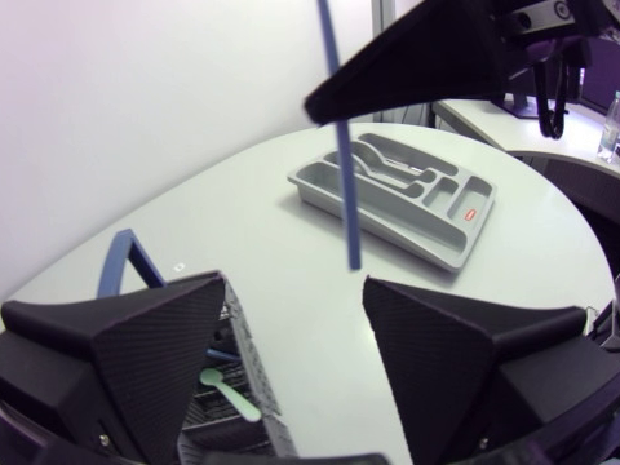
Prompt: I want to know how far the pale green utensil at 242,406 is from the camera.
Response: around 199mm

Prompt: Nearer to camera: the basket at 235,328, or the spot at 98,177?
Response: the basket at 235,328

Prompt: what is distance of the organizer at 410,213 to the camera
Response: around 500mm

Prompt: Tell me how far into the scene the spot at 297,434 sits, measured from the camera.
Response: around 268mm

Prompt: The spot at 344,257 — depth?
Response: around 468mm

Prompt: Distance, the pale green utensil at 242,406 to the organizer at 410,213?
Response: around 416mm

